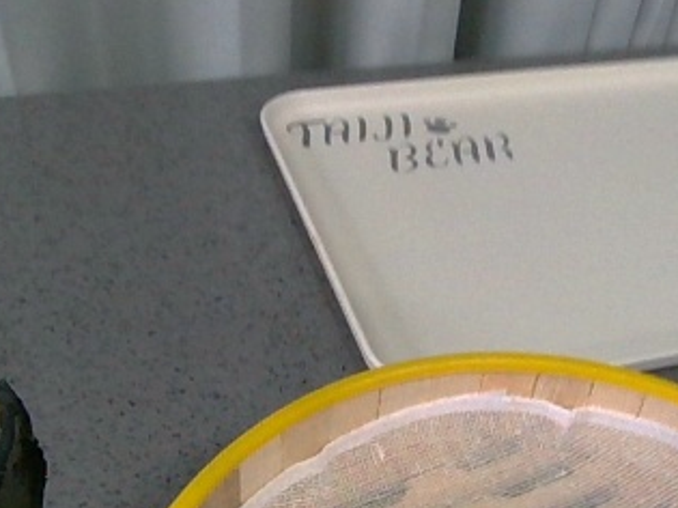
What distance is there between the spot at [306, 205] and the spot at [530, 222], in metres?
About 0.119 metres.

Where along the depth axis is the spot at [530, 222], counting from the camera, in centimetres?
Somewhere near 45.9 centimetres.

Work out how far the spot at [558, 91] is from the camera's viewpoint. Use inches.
About 24.0 inches from the camera.

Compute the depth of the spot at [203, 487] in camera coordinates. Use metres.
Depth: 0.225 metres.

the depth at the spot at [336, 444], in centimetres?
About 26.7 centimetres from the camera.

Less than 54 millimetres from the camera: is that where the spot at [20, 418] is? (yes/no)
No

